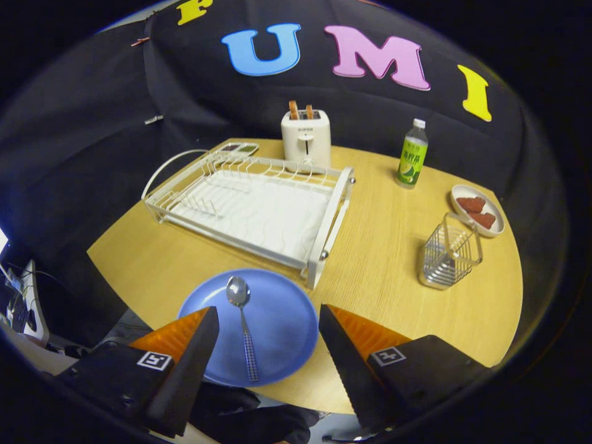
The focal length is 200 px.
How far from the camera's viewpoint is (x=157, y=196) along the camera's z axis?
39.7 centimetres

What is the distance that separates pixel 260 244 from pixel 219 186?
25.7cm

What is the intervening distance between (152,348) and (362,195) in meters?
0.50

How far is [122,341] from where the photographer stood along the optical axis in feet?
2.13

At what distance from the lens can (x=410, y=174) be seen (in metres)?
0.47

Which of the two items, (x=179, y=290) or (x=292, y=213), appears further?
(x=292, y=213)

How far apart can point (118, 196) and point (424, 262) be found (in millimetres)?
1093

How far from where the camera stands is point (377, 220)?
1.350 ft

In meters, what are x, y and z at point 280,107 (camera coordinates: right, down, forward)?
(-0.043, -0.515, 0.683)

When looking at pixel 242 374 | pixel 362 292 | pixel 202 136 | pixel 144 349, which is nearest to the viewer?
pixel 144 349

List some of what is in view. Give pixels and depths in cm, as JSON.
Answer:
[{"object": "round wooden table", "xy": [396, 247], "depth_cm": 35.4}]

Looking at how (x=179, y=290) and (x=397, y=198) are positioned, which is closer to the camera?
(x=179, y=290)

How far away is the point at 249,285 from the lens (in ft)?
0.94

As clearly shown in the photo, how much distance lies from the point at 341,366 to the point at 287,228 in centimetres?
31.7

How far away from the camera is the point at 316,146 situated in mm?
480

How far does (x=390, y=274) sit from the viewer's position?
30.9 centimetres

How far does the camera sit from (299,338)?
0.23m

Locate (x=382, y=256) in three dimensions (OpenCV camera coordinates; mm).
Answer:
(157, 69, 339)
